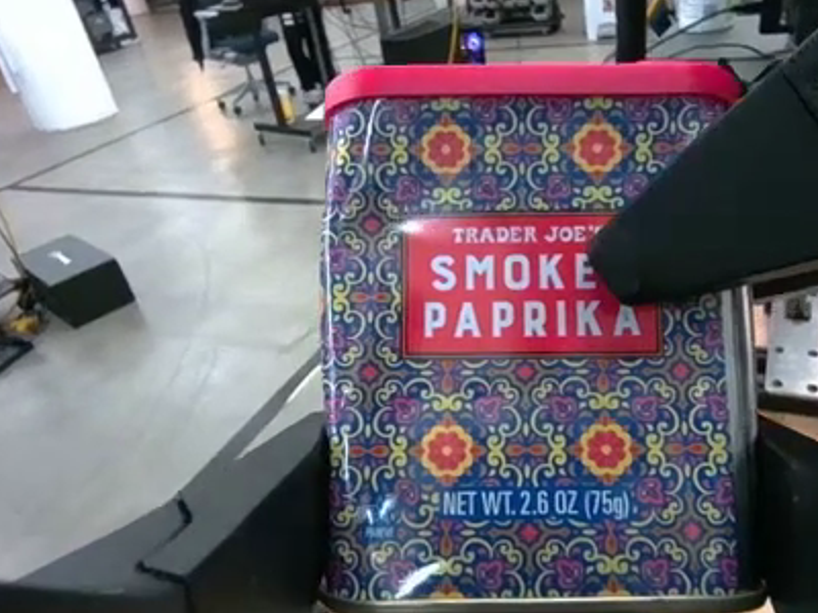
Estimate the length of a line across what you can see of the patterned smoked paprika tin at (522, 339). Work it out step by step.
True span ≈ 5.9 cm
Endpoints: (324, 343), (747, 336)
Span in the image = √((747 − 324)² + (343 − 336)²) = 423 px
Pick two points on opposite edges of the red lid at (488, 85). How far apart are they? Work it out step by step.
True span ≈ 5.8 cm
Endpoints: (329, 93), (733, 75)
Span in the image = √((733 − 329)² + (93 − 75)²) = 404 px
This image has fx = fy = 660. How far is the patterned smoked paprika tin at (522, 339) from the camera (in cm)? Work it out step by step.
Distance from the camera = focal length × true span / span in the image = 660 × 5.9 / 423 = 9.2 cm
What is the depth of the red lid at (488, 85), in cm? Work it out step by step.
Distance from the camera = focal length × true span / span in the image = 660 × 5.8 / 404 = 9.5 cm
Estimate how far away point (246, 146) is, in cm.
473.2
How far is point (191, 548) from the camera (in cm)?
6.3
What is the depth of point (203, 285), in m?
3.012
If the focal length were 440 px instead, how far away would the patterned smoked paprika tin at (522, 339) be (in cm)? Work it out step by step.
Distance from the camera = focal length × true span / span in the image = 440 × 5.9 / 423 = 6.1 cm
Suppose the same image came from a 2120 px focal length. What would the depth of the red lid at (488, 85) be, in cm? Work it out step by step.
Distance from the camera = focal length × true span / span in the image = 2120 × 5.8 / 404 = 30.4 cm
